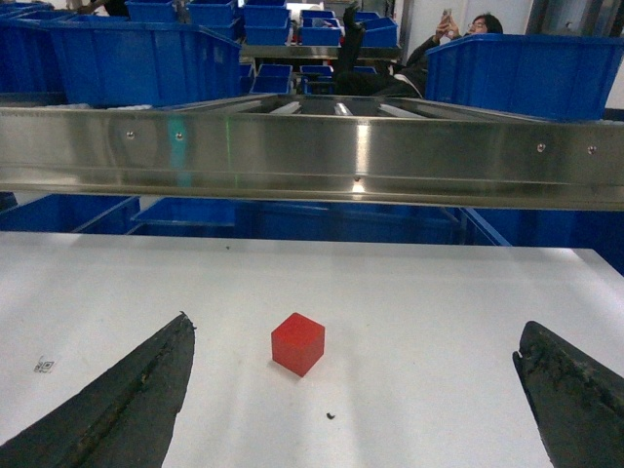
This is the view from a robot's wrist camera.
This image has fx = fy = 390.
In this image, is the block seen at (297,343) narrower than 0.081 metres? yes
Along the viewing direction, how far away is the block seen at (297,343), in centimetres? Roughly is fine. Around 33 centimetres.
